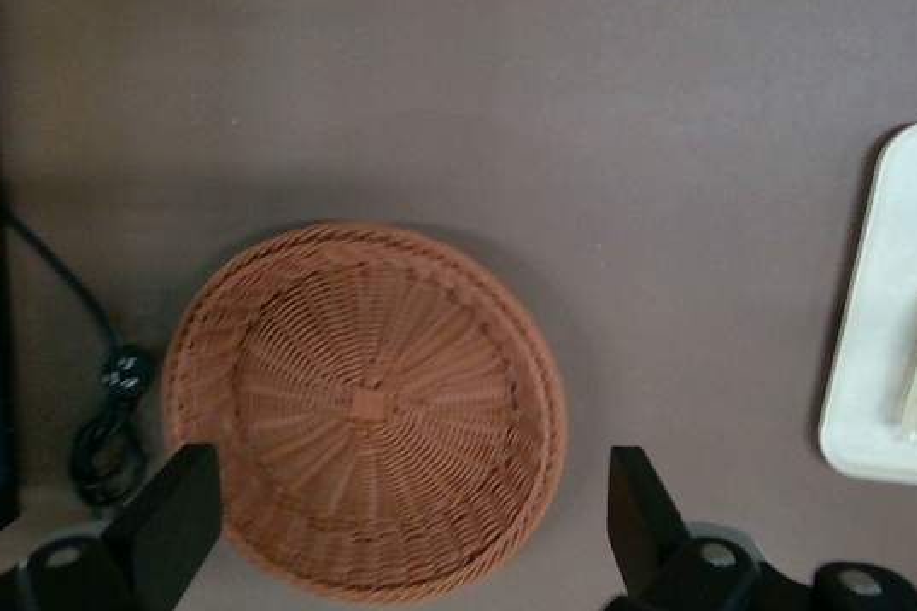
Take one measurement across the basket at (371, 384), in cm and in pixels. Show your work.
Actual span ≈ 28.9 cm
Edges: (263, 243), (473, 578)
Span in the image = √((473 - 263)² + (578 - 243)²) = 395 px
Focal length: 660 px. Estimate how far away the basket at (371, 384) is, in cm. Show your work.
Depth = focal length × actual span / span in the image = 660 × 28.9 / 395 = 48.3 cm
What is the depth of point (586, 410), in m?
0.512
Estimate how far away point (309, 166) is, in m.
0.491
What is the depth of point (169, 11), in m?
0.479
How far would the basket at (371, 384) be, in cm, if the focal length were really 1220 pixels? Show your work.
Depth = focal length × actual span / span in the image = 1220 × 28.9 / 395 = 89.3 cm
